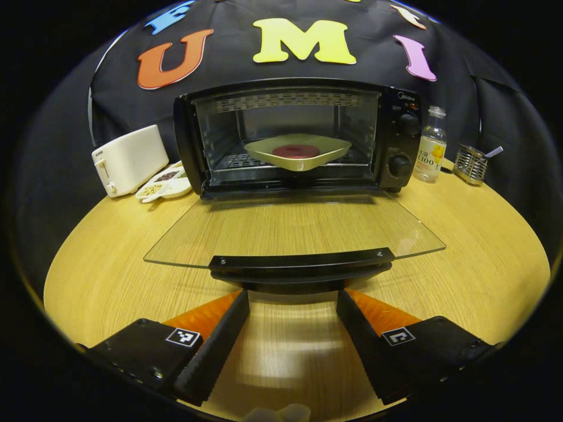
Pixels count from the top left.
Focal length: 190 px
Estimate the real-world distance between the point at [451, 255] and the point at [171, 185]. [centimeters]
45.6 centimetres
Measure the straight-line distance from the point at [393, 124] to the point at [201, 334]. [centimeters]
28.3 centimetres
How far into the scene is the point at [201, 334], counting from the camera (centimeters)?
7.3 centimetres
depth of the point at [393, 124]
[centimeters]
17.5 centimetres
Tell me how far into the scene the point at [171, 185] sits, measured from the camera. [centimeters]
31.7 centimetres
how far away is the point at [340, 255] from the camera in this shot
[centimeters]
11.4 centimetres
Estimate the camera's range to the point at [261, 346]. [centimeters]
10.2 centimetres
